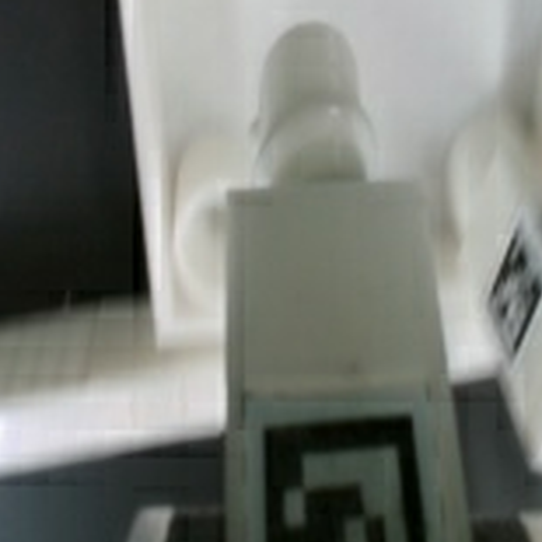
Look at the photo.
distance from the surface at (64, 50) to the surface at (162, 54)? Roughly is fine. Say it as you would aloud. Answer: thirty-five millimetres
Tell me the distance from the viewpoint to the surface at (484, 19). Roughly is fine. Say it as you would aloud. Answer: two hundred sixteen millimetres
Would the surface at (68, 260) be farther from the viewpoint than the surface at (64, 50)? (yes/no) Answer: yes
Depth reading at the surface at (162, 54)? Roughly is fine. Say it as you would aloud. Answer: two hundred twelve millimetres
